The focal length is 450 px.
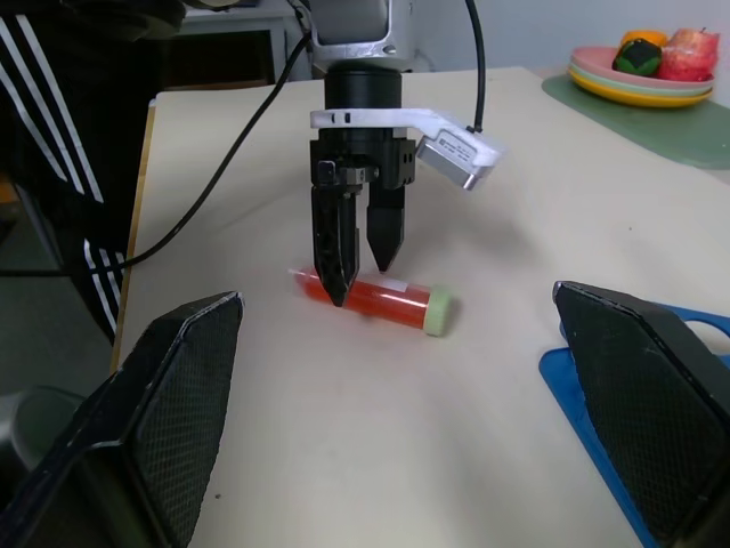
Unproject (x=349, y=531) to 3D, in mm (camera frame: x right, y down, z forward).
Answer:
(-5, 126, 214)

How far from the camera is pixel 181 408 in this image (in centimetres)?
6.7

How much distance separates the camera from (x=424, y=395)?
0.272 meters

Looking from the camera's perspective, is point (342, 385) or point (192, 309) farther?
point (342, 385)

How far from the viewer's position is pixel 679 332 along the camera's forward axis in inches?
2.73

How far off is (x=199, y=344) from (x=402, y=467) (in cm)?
19.4

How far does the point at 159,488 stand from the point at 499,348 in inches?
10.57

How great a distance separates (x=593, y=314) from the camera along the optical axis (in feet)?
0.280

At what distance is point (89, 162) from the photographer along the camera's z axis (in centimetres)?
79.2

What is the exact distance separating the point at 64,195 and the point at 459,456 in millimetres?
859

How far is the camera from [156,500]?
0.198ft

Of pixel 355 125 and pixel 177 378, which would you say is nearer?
pixel 177 378

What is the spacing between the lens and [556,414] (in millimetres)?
264

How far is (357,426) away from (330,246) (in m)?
0.105

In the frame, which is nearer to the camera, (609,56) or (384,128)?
(384,128)

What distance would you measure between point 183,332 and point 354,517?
186mm

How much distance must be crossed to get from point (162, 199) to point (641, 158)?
0.531 m

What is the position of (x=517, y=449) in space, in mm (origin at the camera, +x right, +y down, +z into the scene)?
(88, 99, 247)

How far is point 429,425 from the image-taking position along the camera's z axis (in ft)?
0.846

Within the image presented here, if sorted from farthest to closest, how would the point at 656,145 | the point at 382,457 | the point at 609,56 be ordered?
the point at 609,56, the point at 656,145, the point at 382,457

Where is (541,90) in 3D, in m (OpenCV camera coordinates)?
(0.281, -0.279, 0.687)

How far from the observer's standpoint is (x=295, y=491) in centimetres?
22.9

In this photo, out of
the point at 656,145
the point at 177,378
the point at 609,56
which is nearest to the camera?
the point at 177,378
